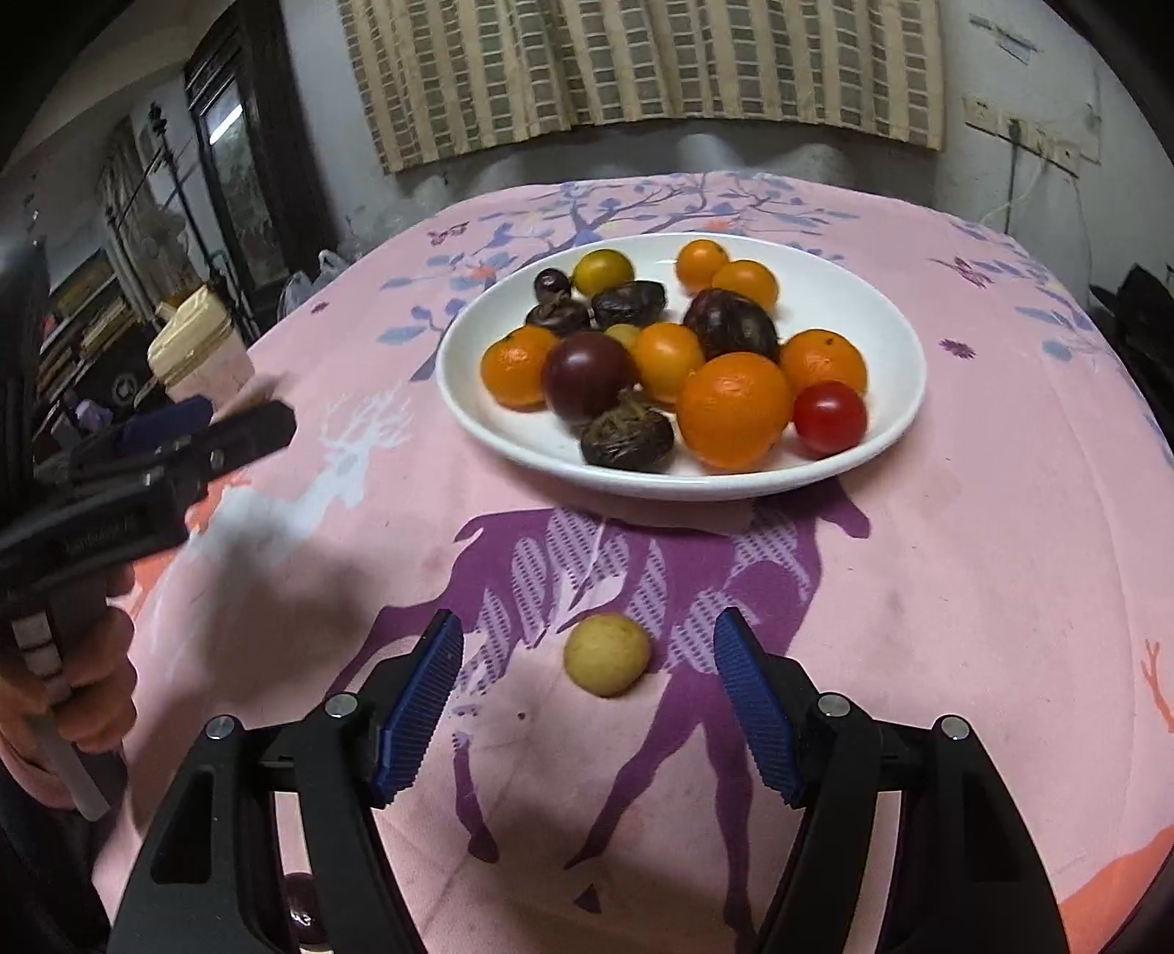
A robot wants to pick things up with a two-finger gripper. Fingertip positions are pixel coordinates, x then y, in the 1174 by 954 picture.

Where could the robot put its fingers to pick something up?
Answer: [[536, 691], [682, 630]]

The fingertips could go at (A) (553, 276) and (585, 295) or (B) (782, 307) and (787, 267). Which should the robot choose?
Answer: A

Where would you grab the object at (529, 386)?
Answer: [[441, 453], [583, 363]]

